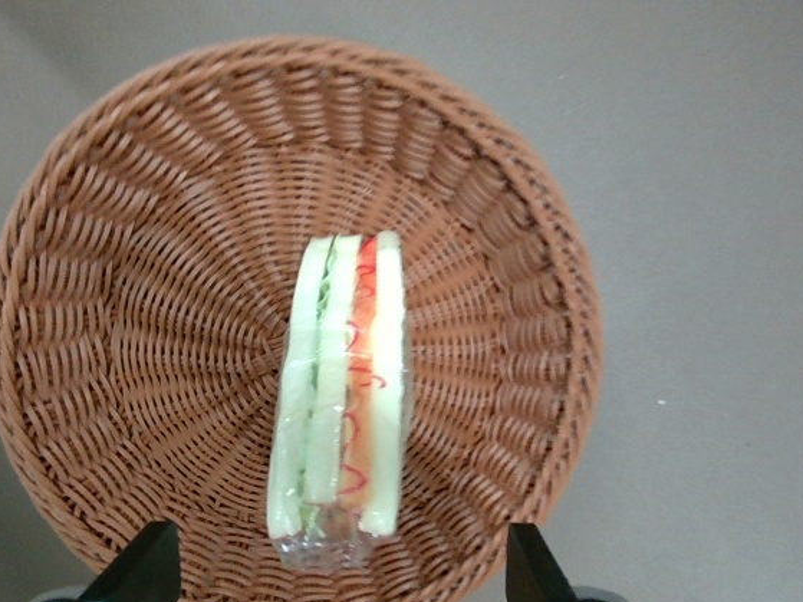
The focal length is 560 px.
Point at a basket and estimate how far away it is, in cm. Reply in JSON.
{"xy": [114, 259], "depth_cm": 29.7}
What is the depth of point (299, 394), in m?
0.225
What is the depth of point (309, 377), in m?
0.230
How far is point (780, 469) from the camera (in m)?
0.339
